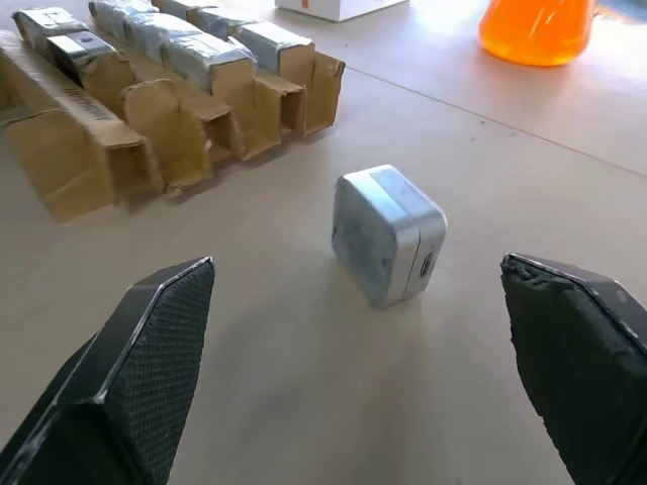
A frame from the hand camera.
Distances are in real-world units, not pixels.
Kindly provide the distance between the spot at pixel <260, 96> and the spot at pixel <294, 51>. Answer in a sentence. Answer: The Euclidean distance from the spot at pixel <260, 96> to the spot at pixel <294, 51> measures 3.7cm.
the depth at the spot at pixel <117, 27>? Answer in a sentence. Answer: The spot at pixel <117, 27> is at a depth of 25.1cm.
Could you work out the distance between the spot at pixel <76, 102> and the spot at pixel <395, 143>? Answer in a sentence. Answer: The spot at pixel <76, 102> and the spot at pixel <395, 143> sit about 16.3cm from each other.
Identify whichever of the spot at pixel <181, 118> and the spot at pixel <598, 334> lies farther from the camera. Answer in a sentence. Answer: Between the spot at pixel <181, 118> and the spot at pixel <598, 334>, the one lying at greater depth is the spot at pixel <181, 118>.
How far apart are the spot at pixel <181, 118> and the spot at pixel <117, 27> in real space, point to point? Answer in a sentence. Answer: The Euclidean distance from the spot at pixel <181, 118> to the spot at pixel <117, 27> measures 12.1cm.
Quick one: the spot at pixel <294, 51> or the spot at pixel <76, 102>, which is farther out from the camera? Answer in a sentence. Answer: Seen from the camera, of the spot at pixel <76, 102> and the spot at pixel <294, 51> the further one is the spot at pixel <294, 51>.
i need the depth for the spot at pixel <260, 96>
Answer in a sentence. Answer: In this image, the depth of the spot at pixel <260, 96> is roughly 20.8cm.
